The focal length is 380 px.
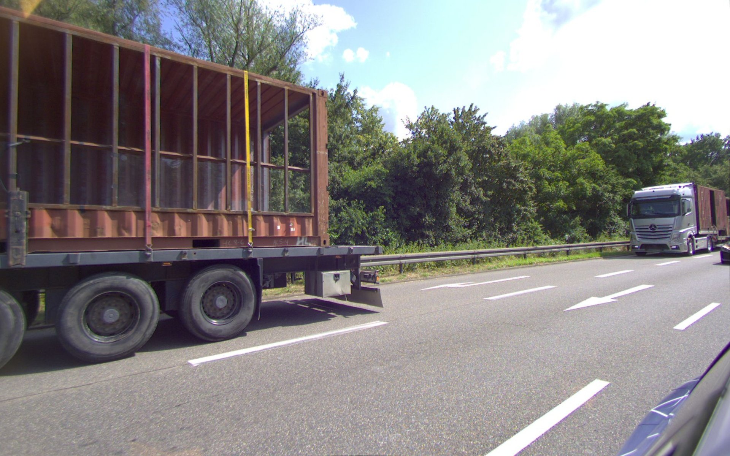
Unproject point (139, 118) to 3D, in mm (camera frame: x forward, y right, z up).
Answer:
(6877, -4023, 1846)

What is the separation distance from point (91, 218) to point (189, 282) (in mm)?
1578

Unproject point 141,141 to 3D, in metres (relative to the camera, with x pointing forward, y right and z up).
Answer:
(6.95, -4.02, 1.46)

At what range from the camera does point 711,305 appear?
6.98 metres

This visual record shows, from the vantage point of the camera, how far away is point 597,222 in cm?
3082

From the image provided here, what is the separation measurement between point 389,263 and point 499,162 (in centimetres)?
1366

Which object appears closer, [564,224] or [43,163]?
[43,163]

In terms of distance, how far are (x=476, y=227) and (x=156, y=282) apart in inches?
714

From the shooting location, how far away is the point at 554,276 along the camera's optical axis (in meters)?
12.0

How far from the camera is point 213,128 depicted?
7631 millimetres

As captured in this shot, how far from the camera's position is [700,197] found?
21795 mm

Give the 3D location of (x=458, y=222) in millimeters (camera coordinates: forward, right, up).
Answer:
(19486, 5092, 35)

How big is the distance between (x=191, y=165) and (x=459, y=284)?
742 cm

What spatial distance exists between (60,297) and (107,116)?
11.0 ft

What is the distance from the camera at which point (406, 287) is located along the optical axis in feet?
33.6

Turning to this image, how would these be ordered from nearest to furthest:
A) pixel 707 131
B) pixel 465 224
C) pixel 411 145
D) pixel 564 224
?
pixel 411 145 → pixel 465 224 → pixel 564 224 → pixel 707 131

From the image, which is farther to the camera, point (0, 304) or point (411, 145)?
point (411, 145)

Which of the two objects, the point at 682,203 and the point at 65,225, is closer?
the point at 65,225

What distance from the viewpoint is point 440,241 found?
60.8 ft

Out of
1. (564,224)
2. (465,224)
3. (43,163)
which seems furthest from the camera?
(564,224)

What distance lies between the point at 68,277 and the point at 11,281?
62 centimetres

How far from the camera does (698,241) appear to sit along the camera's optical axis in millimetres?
20653

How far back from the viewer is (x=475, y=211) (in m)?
20.7
